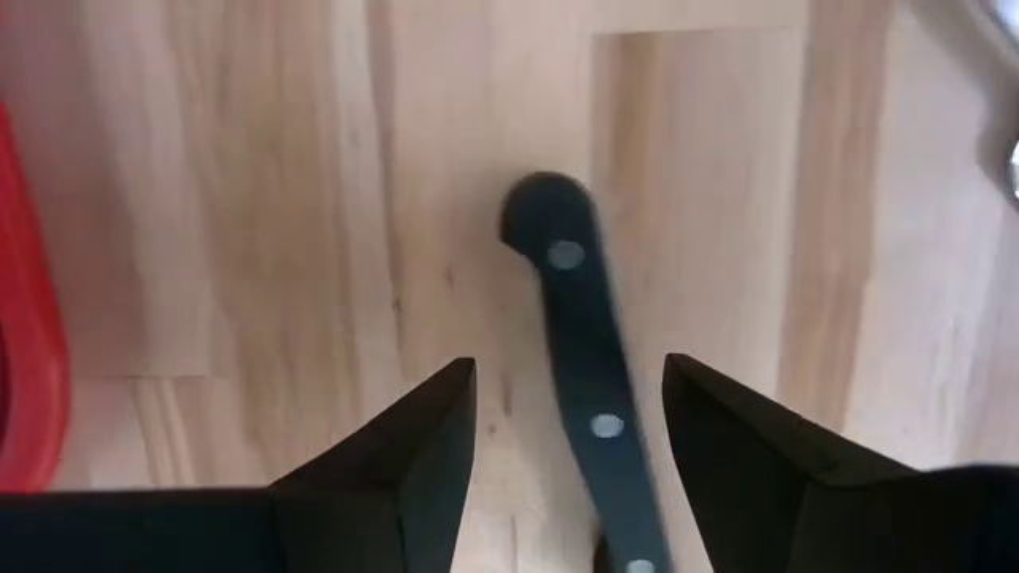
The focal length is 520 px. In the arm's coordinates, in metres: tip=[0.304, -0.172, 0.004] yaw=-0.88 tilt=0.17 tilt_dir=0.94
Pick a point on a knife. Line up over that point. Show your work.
Knife: at (589, 382)
Going straight down, the gripper lands at: (566, 361)
Offset right in the picture ~ 0.005 m
Offset up in the picture ~ -0.004 m
Picture right, in the arm's axes = (cos(yaw), sin(yaw)) = (cos(-0.88), sin(-0.88)) = (0.637, -0.771)
Picture up, in the arm's axes = (-sin(yaw), cos(yaw)) = (0.771, 0.637)
Move = offset right * picture right + offset up * picture up = 0.005 * (0.637, -0.771) + (-0.004) * (0.771, 0.637) = (0.000, -0.006) m
New position = tip + move = (0.304, -0.172) + (0.000, -0.006) = (0.304, -0.178) m
Distance to move = sqrt(0.000**2 + (-0.006)**2) = 0.006 m
Lined up already (within 0.02 m)? 0.006 < 0.02, so yes
